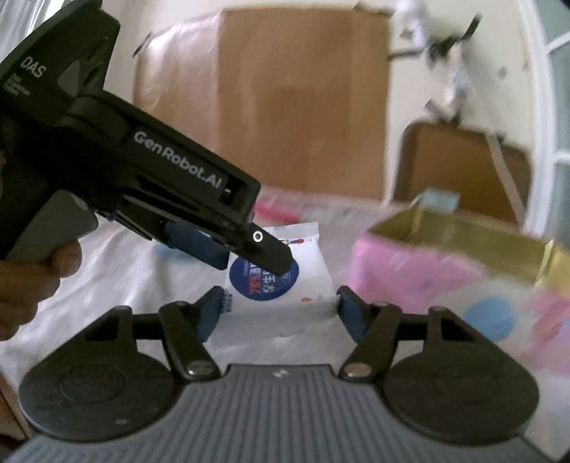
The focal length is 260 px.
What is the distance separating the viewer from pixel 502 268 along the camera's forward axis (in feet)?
1.081

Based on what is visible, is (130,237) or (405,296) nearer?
(405,296)

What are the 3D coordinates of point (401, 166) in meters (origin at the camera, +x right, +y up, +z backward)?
(0.267, 0.134, -0.523)

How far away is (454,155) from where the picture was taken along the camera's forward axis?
0.465 m

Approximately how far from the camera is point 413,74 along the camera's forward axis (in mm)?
470

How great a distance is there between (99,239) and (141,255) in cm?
11.1

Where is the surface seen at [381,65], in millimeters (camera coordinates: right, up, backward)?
(230, 364, -481)

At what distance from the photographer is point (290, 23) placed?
1.615ft

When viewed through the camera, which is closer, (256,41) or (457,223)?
(457,223)

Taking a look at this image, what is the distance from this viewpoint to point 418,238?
46.0 centimetres

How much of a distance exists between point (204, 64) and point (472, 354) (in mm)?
746

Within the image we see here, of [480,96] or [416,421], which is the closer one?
[416,421]

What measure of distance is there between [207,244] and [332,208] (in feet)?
1.472

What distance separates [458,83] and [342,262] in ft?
1.458

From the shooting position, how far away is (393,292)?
8.76 inches

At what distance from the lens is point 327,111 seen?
54.4 centimetres

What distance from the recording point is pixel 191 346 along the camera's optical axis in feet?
0.215

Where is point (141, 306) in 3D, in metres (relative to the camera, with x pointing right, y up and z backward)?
(-0.124, -0.070, -0.211)

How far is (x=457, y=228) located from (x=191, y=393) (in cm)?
50.6

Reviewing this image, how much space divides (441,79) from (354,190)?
0.347m

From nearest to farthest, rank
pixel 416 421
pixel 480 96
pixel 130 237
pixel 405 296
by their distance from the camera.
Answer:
pixel 416 421, pixel 405 296, pixel 130 237, pixel 480 96

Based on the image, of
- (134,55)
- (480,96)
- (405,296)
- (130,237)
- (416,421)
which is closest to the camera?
(416,421)

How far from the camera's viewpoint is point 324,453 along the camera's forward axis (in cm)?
3.2
